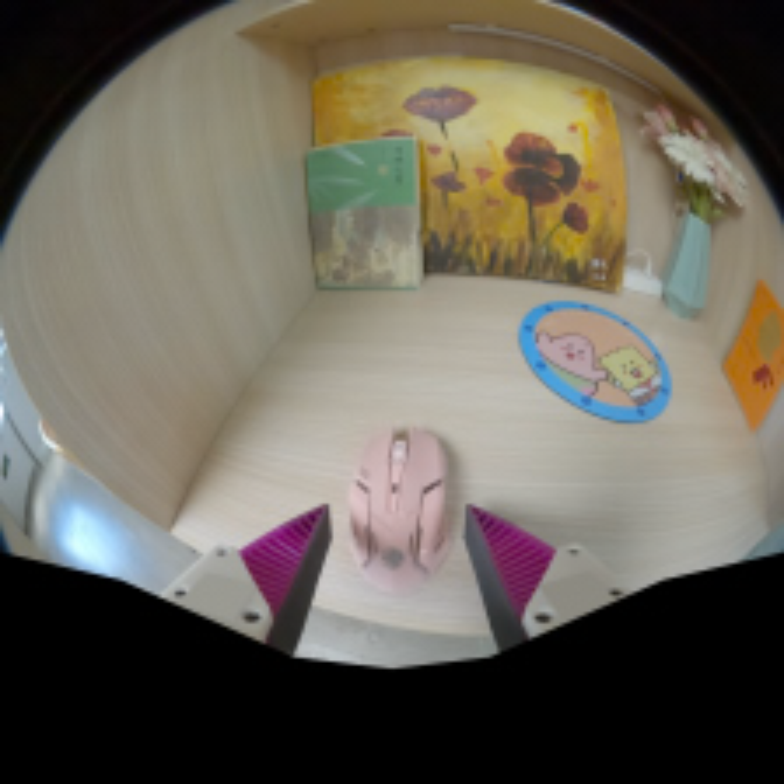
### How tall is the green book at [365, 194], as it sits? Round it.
0.22 m

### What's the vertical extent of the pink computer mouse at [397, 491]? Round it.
0.04 m

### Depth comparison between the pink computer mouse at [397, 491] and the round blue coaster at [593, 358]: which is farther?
the round blue coaster

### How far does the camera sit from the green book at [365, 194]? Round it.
0.37 m

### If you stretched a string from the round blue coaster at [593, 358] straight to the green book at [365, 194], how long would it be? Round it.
0.37 m

